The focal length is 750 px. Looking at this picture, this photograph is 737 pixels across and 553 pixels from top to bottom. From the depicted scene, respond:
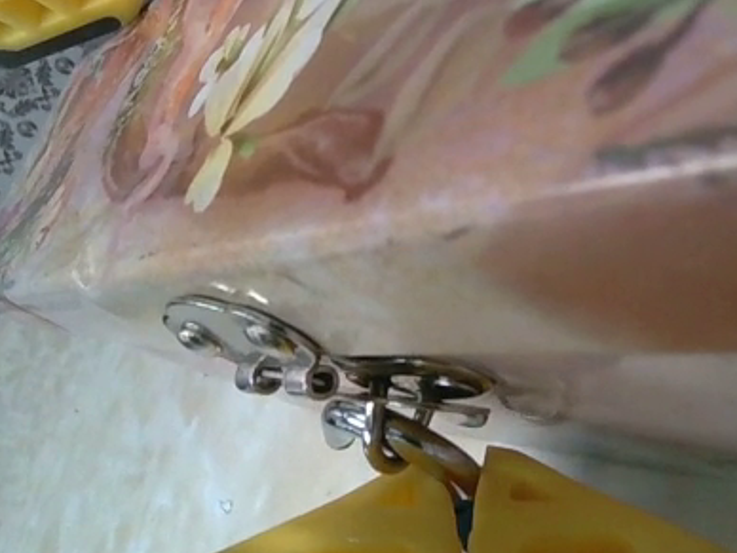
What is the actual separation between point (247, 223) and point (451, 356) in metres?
0.02

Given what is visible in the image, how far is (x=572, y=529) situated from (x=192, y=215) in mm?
47

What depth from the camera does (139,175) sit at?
0.09 metres

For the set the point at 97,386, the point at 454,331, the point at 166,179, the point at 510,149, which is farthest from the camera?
the point at 97,386

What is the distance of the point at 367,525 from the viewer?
2.99 inches

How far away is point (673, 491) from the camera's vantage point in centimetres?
11.2

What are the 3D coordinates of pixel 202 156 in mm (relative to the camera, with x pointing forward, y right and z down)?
(78, -17, -12)

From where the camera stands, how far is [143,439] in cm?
28.2

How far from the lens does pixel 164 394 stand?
284 mm

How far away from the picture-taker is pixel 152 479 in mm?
261

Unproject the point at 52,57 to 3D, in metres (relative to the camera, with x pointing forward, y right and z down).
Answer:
(0.627, -0.258, -0.180)

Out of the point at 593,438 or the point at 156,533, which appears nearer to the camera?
the point at 593,438

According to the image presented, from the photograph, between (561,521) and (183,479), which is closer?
(561,521)

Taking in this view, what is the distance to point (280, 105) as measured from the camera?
67mm

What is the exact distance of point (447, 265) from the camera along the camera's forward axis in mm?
47

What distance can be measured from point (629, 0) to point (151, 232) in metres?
0.06

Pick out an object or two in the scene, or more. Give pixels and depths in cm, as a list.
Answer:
- silver hasp (253, 337): 7.7 cm
